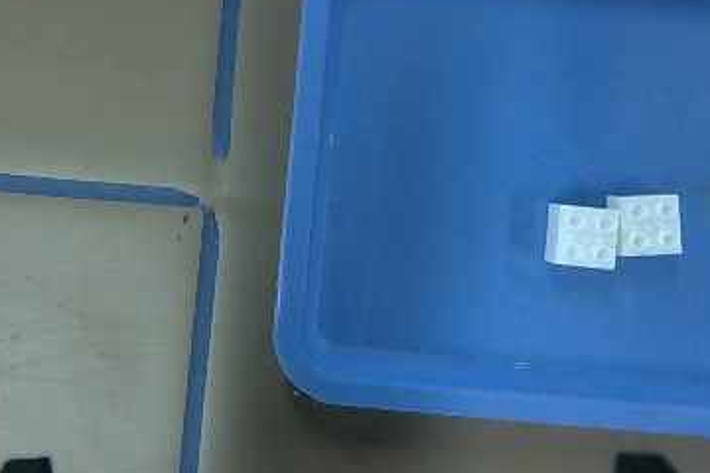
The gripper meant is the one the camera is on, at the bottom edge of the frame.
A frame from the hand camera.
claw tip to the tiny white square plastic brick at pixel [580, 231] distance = 0.363 m
